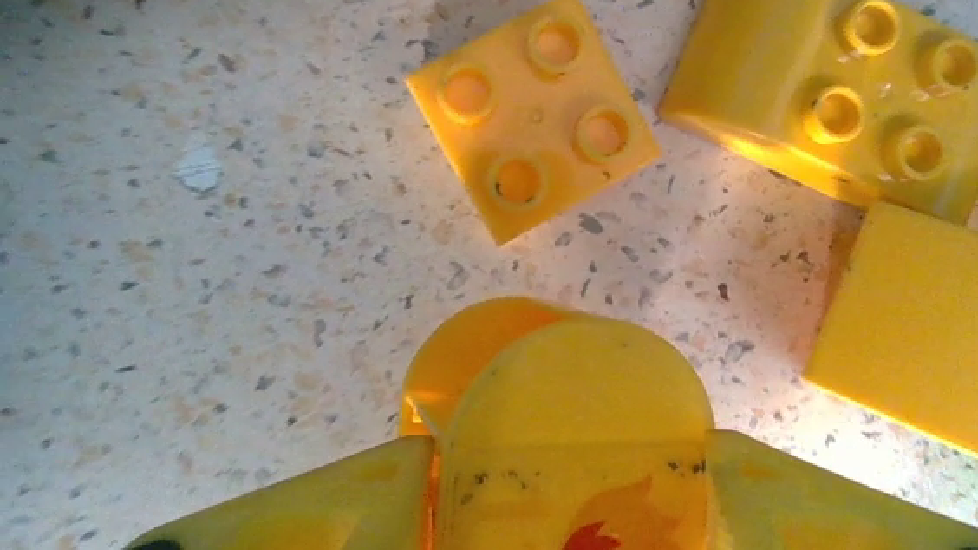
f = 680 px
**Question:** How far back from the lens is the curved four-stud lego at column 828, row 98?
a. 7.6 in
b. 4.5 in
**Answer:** b

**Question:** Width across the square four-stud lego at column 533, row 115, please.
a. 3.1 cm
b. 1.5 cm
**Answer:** a

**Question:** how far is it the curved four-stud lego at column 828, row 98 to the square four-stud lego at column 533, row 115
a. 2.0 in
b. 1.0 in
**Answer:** a

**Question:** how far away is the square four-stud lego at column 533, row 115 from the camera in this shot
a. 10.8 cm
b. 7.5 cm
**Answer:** a

